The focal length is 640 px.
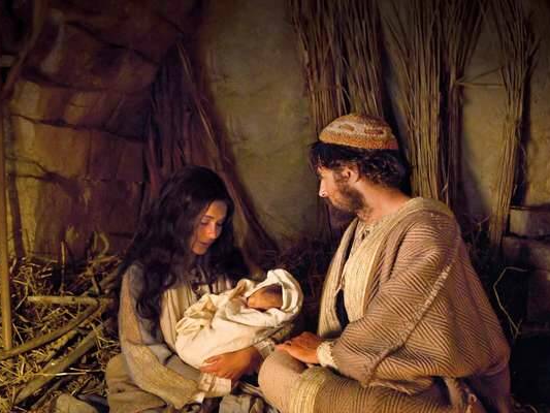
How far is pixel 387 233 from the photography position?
235cm

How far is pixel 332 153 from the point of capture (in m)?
2.43

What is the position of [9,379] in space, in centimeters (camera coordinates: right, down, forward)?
(-132, 86, 319)

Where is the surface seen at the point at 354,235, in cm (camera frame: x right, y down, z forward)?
(33, 12, 265)

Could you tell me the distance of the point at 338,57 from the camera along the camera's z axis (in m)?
3.65

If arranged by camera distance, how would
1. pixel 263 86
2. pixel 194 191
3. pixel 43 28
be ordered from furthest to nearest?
pixel 263 86 → pixel 43 28 → pixel 194 191

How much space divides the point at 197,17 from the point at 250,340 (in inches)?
93.8

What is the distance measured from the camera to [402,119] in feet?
12.1

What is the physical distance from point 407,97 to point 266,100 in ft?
2.99

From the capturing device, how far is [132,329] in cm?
260

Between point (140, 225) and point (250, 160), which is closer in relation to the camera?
point (140, 225)

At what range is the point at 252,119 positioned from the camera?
406 centimetres

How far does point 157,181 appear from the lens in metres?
4.14

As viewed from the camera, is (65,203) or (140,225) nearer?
(140,225)

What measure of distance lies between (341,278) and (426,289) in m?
0.52

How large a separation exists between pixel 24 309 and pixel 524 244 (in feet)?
8.60

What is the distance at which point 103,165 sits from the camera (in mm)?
3821

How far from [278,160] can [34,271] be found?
159 cm

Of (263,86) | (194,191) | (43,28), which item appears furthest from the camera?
(263,86)

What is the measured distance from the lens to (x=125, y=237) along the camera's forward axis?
3973mm

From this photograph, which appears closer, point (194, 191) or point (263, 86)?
point (194, 191)

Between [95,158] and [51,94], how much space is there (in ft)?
1.60

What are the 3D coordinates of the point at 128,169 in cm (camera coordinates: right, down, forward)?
(-92, -23, 402)
